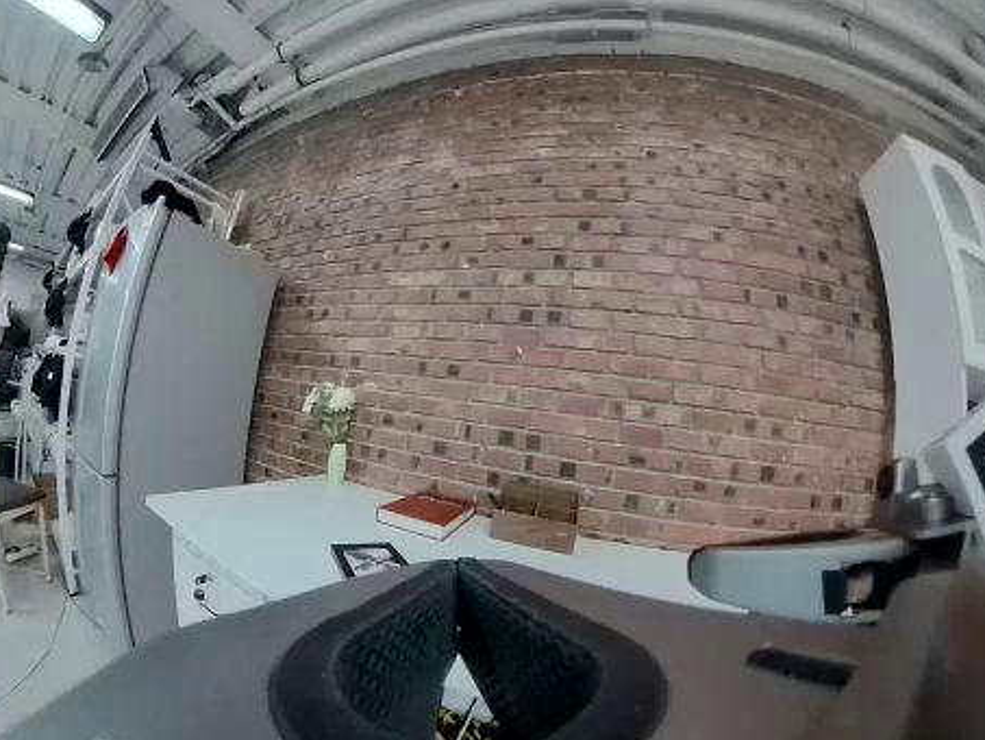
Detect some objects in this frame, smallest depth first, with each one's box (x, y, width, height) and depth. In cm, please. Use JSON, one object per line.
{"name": "red book", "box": [376, 492, 98, 48], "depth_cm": 72.4}
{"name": "brown box", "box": [489, 483, 89, 72], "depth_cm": 74.4}
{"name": "white flower", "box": [326, 385, 28, 29], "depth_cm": 96.9}

